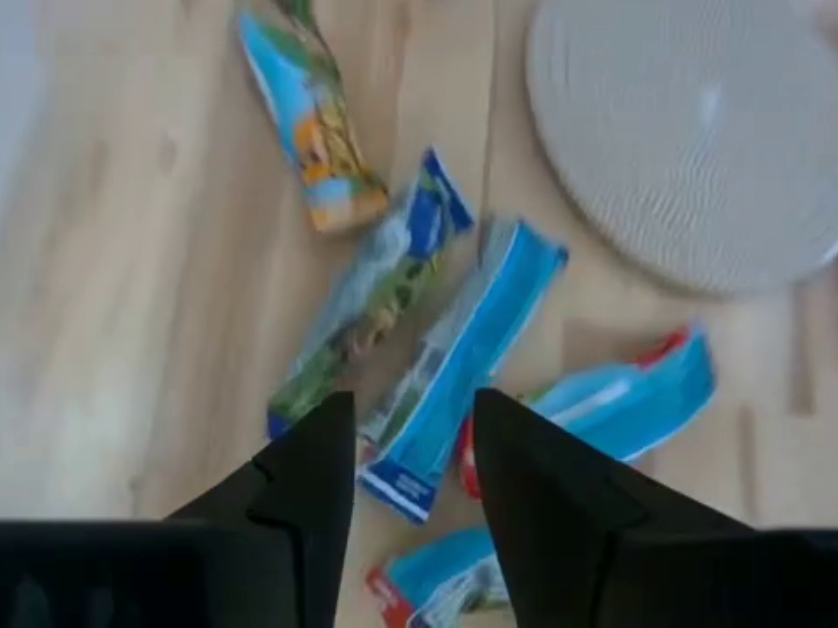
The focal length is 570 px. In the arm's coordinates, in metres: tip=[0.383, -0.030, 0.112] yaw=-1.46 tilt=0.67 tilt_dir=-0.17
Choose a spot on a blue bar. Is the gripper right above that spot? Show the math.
Blue bar: at (465, 363)
Going straight down, the gripper lands at: (331, 453)
Error right in the image ≈ 0.048 m
Error up in the image ≈ 0.033 m
Image right, in the arm's axes = (cos(yaw), sin(yaw)) = (cos(-1.46), sin(-1.46)) = (0.111, -0.994)
Image up, in the arm's axes = (-sin(yaw), cos(yaw)) = (0.994, 0.111)
Move = error right · image right + error up · image up = 0.048 · (0.111, -0.994) + 0.033 · (0.994, 0.111) = (0.038, -0.044) m
Goal = tip + move = (0.383, -0.030) + (0.038, -0.044) = (0.421, -0.074) m
Length of the move = √(0.038² + (-0.044)²) = 0.058 m
Lined up (within 0.02 m)? 0.058 ≥ 0.02, so no
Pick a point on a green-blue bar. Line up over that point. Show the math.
Green-blue bar: at (367, 327)
Going straight down, the gripper lands at: (331, 453)
Error right in the image ≈ 0.009 m
Error up in the image ≈ 0.044 m
Image right, in the arm's axes = (cos(yaw), sin(yaw)) = (cos(-1.46), sin(-1.46)) = (0.111, -0.994)
Image up, in the arm's axes = (-sin(yaw), cos(yaw)) = (0.994, 0.111)
Move = error right · image right + error up · image up = 0.009 · (0.111, -0.994) + 0.044 · (0.994, 0.111) = (0.045, -0.004) m
Goal = tip + move = (0.383, -0.030) + (0.045, -0.004) = (0.428, -0.034) m
Length of the move = √(0.045² + (-0.004)²) = 0.045 m
Lined up before the move (within 0.02 m)? 0.045 ≥ 0.02, so no
